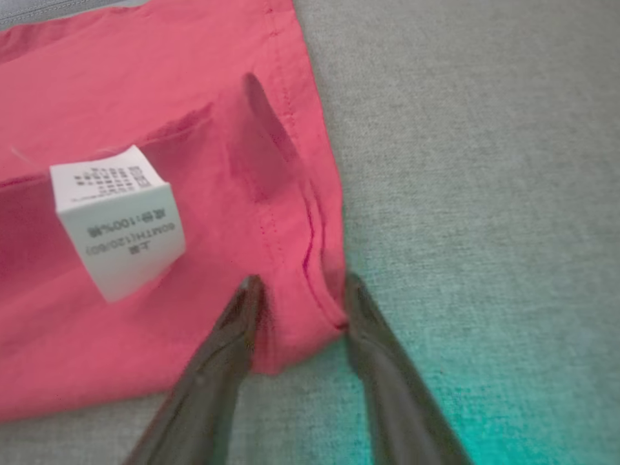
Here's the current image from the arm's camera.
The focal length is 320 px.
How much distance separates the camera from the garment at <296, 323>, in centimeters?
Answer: ~9.3 cm
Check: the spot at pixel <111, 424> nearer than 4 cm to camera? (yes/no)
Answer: no
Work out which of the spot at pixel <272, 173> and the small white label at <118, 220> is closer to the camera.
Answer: the small white label at <118, 220>
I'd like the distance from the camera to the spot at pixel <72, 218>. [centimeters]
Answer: ~7.5 cm
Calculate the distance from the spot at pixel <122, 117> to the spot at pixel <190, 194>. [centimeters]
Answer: ~6.6 cm
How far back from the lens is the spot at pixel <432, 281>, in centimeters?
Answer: ~9.8 cm
